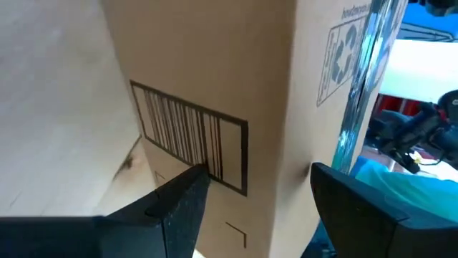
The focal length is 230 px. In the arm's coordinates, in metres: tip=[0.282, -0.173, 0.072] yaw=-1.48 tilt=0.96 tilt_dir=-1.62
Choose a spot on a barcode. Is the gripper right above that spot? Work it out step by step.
Barcode: at (190, 140)
Going straight down, the gripper lands at: (252, 171)
Gap right in the picture ~ -0.016 m
Gap up in the picture ~ 0.016 m
Picture right, in the arm's axes = (cos(yaw), sin(yaw)) = (cos(-1.48), sin(-1.48)) = (0.091, -0.996)
Picture up, in the arm's axes = (-sin(yaw), cos(yaw)) = (0.996, 0.091)
Move = gap right * picture right + gap up * picture up = -0.016 * (0.091, -0.996) + 0.016 * (0.996, 0.091) = (0.014, 0.017) m
Target = tip + move = (0.282, -0.173) + (0.014, 0.017) = (0.296, -0.156) m
Length of the move = sqrt(0.014**2 + 0.017**2) = 0.022 m
Lined up (within 0.02 m)? 0.022 >= 0.02, so no
